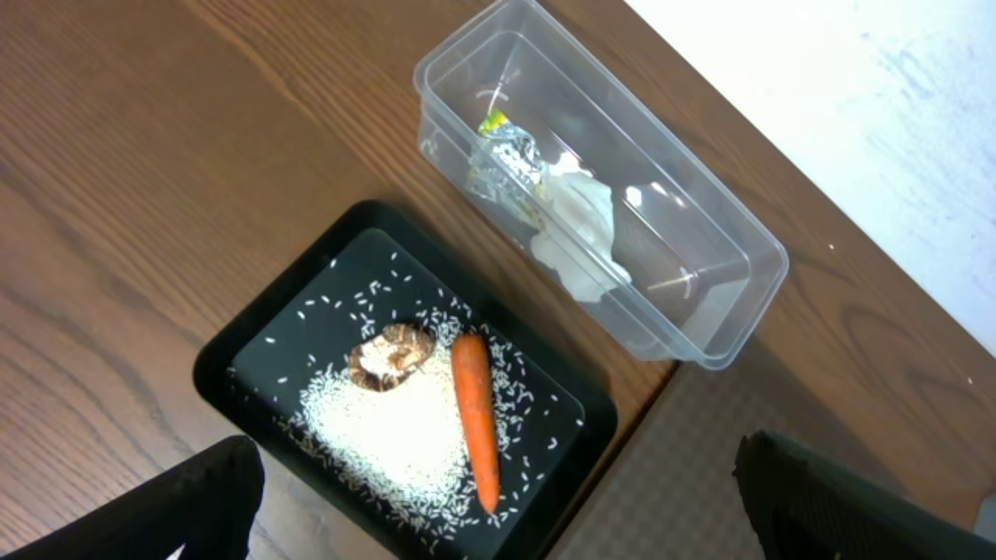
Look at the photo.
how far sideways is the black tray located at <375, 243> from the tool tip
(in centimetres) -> 10.4 cm to the left
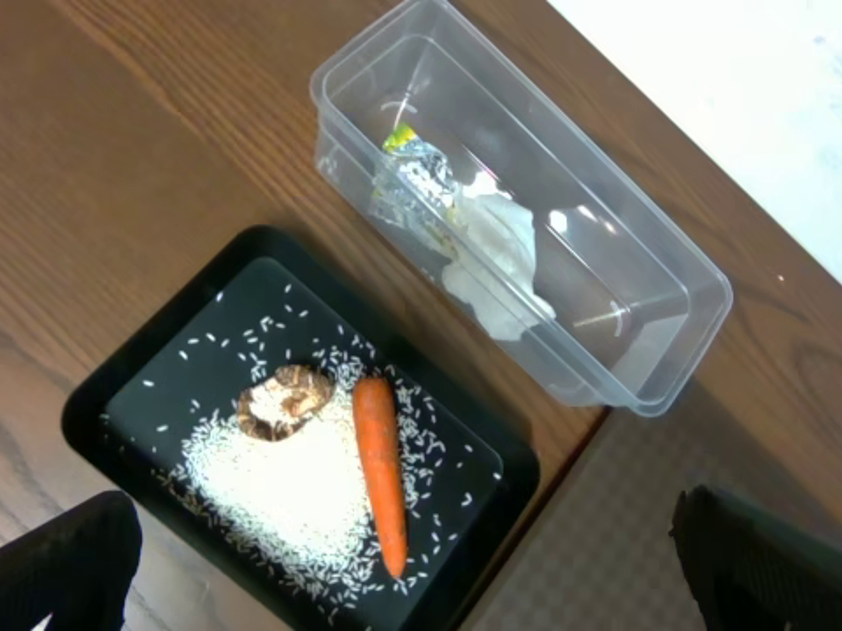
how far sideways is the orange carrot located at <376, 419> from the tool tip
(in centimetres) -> 2.3 cm to the left
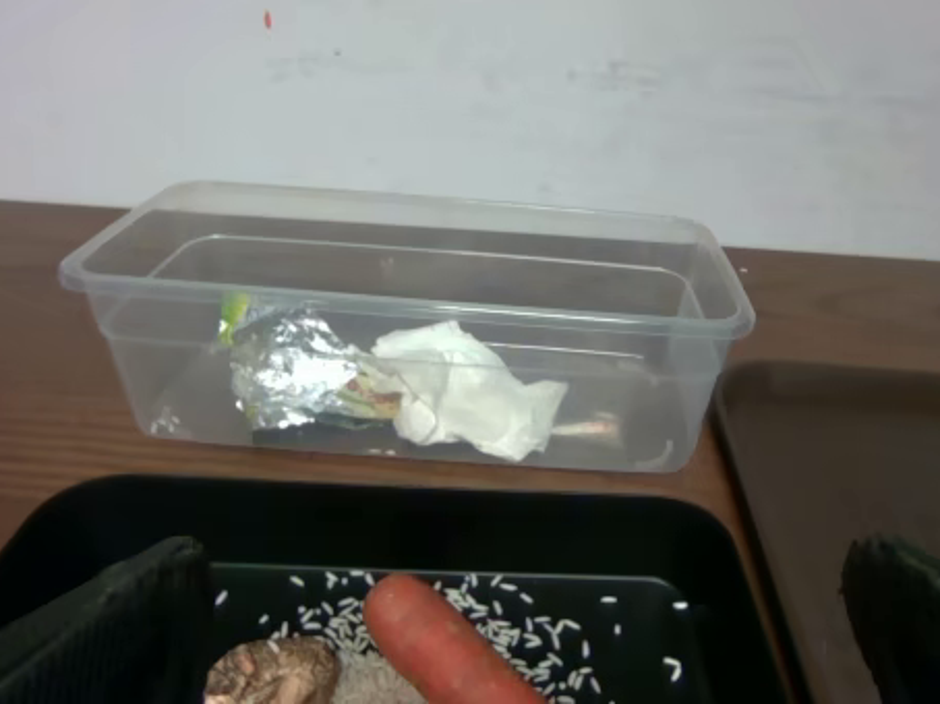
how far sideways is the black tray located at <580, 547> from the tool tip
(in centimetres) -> 2.1 cm to the right
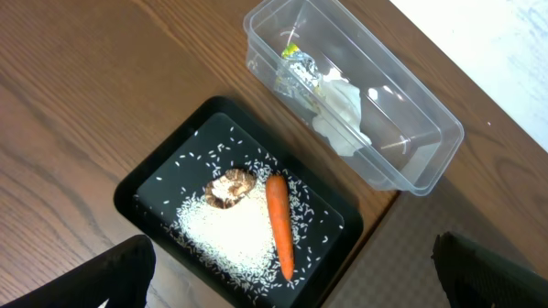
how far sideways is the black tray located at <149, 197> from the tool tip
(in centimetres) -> 18.2 cm to the left
